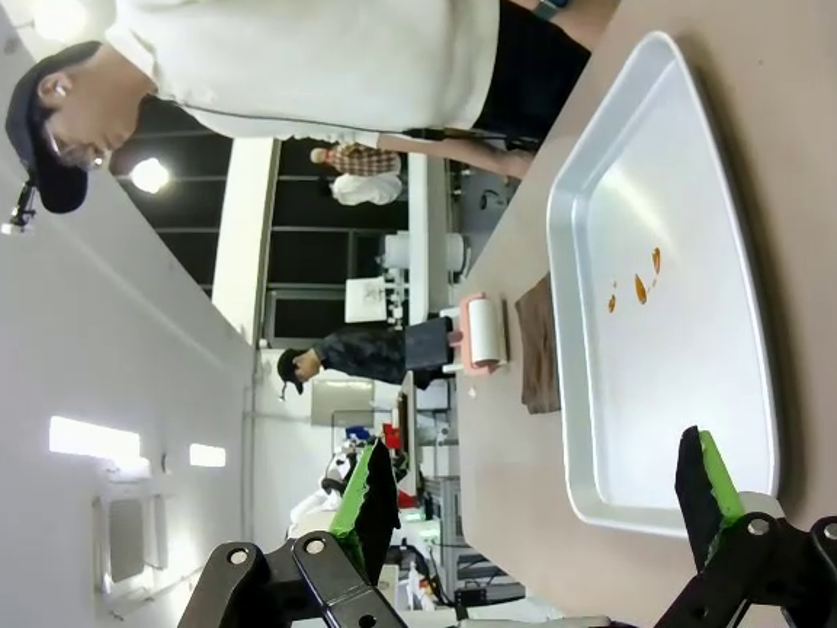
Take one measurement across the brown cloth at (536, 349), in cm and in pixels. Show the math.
Real size: about 16.2 cm
Edges: (533, 288), (541, 412)
Size in pixels = sqrt((541 - 533)^2 + (412 - 288)^2) = 124 px
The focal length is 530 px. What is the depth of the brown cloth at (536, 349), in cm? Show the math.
Distance from the camera = focal length * real size / size in pixels = 530 * 16.2 / 124 = 69.2 cm
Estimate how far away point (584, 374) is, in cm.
51.8
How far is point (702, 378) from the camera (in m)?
0.33
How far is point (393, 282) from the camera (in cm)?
534.0
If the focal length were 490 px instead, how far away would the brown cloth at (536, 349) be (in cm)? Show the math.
Distance from the camera = focal length * real size / size in pixels = 490 * 16.2 / 124 = 64.0 cm
